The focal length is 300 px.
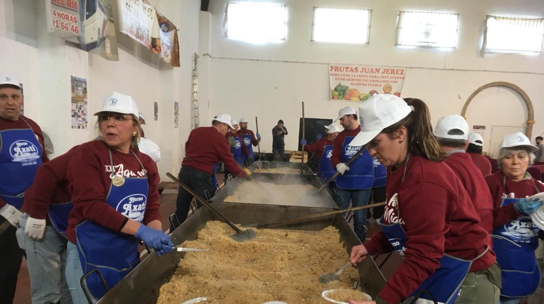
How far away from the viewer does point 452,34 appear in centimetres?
1066

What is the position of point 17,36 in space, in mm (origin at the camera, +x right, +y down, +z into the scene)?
(-2743, -1248, 3193)

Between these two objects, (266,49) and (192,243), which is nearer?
(192,243)

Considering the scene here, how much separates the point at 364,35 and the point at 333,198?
8605 mm

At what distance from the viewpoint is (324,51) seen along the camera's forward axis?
35.7ft

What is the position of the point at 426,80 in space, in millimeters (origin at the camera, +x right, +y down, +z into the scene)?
(5664, -2628, 10852)

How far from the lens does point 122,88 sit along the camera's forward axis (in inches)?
224

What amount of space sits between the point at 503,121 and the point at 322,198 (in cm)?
1071

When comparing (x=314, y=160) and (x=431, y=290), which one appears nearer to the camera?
(x=431, y=290)

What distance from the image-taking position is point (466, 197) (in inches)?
47.8

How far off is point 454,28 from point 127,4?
1087cm

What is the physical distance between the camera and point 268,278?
1.96 metres

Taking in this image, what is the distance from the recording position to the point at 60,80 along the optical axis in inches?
139

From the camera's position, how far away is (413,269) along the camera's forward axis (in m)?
1.08

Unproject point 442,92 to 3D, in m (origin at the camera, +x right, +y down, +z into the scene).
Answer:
(6.27, -2.19, 10.88)

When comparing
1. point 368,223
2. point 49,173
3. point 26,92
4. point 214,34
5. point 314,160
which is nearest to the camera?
point 49,173

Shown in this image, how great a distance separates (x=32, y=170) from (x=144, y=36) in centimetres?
409

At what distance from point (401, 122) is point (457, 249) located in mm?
606

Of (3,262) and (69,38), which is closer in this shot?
(3,262)

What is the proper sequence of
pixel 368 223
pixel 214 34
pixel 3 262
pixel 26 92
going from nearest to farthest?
1. pixel 3 262
2. pixel 26 92
3. pixel 368 223
4. pixel 214 34

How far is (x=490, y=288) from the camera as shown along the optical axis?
1.37 metres

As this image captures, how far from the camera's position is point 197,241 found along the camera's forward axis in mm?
2369

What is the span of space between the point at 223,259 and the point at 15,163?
1.72 meters
